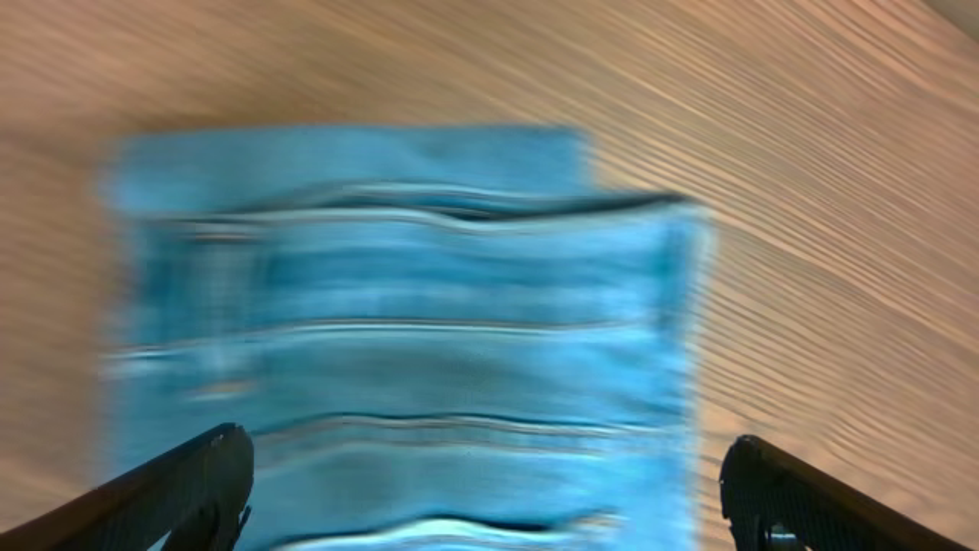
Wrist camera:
How much farther forward along the gripper's axis is the jeans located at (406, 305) than the fingertips?
(A) 11 cm
(B) 18 cm
A
Which way, and how far, should the hand shift sideways to be centered on the jeans?
(A) 3 cm to the left
(B) 3 cm to the right
A
